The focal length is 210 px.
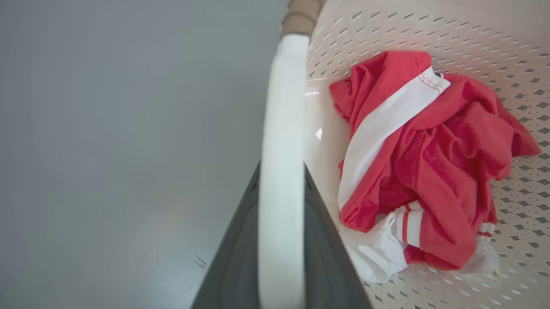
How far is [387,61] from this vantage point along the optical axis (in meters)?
0.153

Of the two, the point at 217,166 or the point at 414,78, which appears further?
the point at 217,166

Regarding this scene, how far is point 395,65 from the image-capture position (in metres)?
0.152

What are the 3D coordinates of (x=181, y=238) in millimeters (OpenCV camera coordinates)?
(-97, 96, 219)

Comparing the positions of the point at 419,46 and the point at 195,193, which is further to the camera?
the point at 195,193

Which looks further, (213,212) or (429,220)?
(213,212)

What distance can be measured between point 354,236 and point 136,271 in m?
0.222

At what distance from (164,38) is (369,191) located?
9.93 inches

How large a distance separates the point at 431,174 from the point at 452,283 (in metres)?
0.102

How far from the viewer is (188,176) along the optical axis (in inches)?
8.75

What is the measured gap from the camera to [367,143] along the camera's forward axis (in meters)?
0.155

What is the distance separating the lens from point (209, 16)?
22.8 centimetres

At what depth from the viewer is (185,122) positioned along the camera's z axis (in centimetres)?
22.3

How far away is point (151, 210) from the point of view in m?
0.218

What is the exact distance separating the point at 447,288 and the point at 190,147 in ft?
0.864

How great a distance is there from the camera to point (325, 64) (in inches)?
6.60

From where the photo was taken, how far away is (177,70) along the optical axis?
223 millimetres

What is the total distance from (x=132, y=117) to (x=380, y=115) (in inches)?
9.32

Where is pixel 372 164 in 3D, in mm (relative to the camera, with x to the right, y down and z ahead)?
(73, 12, 154)

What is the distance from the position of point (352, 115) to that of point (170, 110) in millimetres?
182

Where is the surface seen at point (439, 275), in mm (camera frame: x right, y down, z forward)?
(139, 108, 169)
